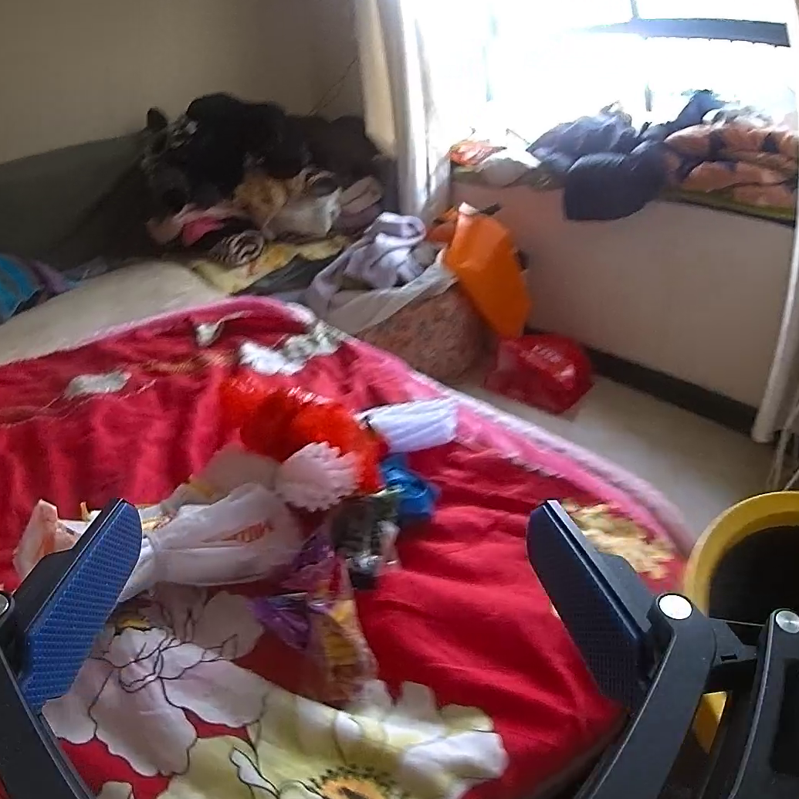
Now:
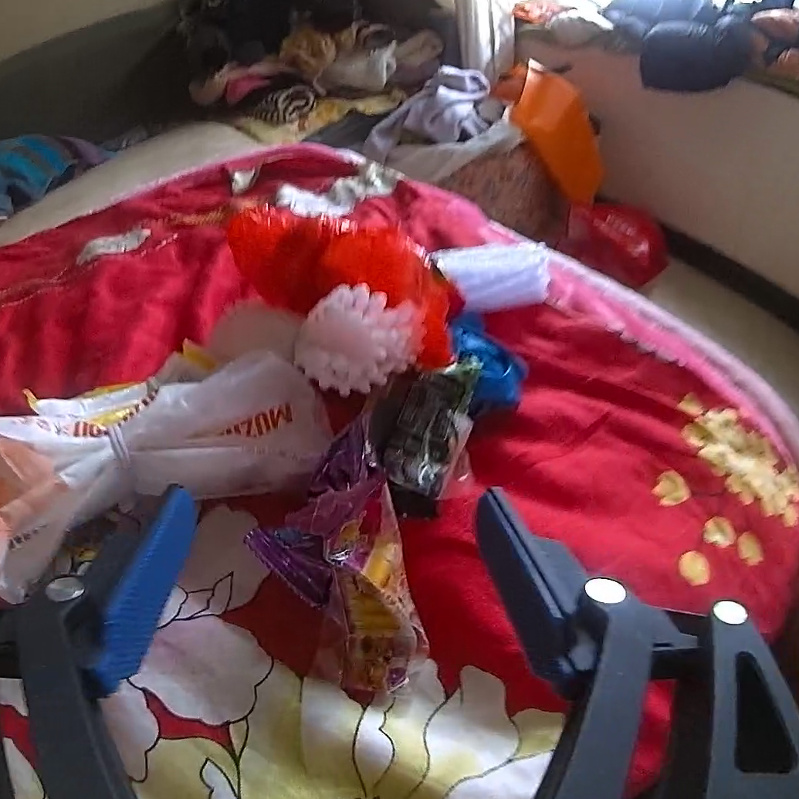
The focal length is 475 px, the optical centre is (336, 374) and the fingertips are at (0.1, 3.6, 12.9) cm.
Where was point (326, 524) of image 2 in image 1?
[309, 583]
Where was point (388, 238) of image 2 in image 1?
[338, 410]
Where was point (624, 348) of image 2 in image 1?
[515, 470]
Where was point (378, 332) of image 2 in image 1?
[334, 471]
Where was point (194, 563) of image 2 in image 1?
[206, 628]
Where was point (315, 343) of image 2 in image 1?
[291, 479]
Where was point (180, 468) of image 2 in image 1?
[198, 561]
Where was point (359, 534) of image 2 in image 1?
[328, 591]
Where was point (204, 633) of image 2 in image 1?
[222, 669]
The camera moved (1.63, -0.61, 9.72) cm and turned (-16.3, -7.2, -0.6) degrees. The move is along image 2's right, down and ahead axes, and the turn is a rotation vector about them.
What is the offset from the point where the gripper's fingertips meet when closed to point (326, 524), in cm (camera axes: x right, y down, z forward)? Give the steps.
Match in image 1: (309, 583)
Lens distortion: too large to triangulate
Estimated depth ~ 13.9 cm
Right of the camera = (x - centre x) * depth / focal length = (326 - 336) * 13.9 / 475 = -0.3 cm
Down from the camera = (y - centre y) * depth / focal length = (524 - 374) * 13.9 / 475 = 4.4 cm
Offset = (right, down, depth) - fingertips = (-0.3, 4.4, 13.9) - (0.1, 3.6, 12.9) = (-0.4, 0.8, 1.0) cm
If I closed now, would that point be between the fingertips? maybe
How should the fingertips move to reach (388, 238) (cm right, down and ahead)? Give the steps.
Match in image 1: (338, 410)
Lens distortion: too large to triangulate
Estimated depth ~ 18.7 cm
Right of the camera ~ 2.1 cm
Down from the camera ~ -5.5 cm
Offset = (right, down, depth) - fingertips = (2.1, -5.5, 18.7) - (0.1, 3.6, 12.9) = (2.0, -9.1, 5.8) cm
If I closed now, would that point be between the fingertips? no
